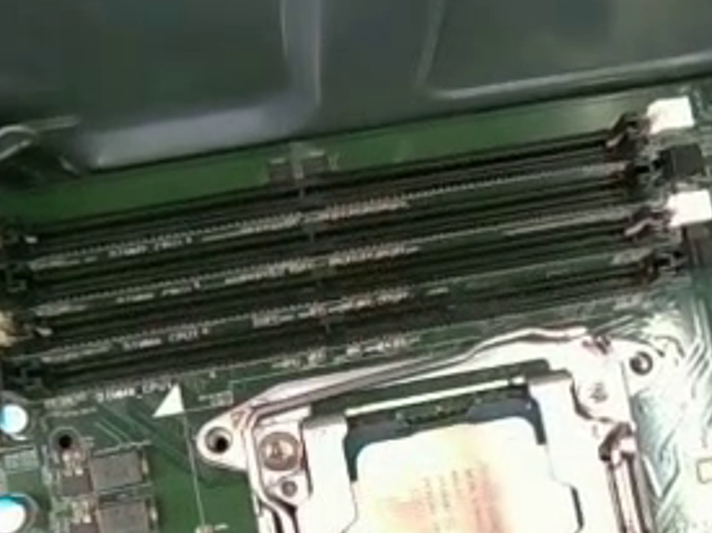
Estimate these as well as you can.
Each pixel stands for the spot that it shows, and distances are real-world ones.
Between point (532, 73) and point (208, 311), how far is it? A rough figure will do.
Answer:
Somewhere around 9 centimeters.
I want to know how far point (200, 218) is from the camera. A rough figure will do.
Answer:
It's 23 centimeters away.
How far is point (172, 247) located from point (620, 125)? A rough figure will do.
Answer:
I get 10 centimeters.
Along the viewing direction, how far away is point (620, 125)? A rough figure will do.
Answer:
Roughly 23 centimeters from the viewpoint.
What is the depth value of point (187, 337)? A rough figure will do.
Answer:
Its depth is about 22 centimeters.
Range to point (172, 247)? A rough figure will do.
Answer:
It's about 23 centimeters away.
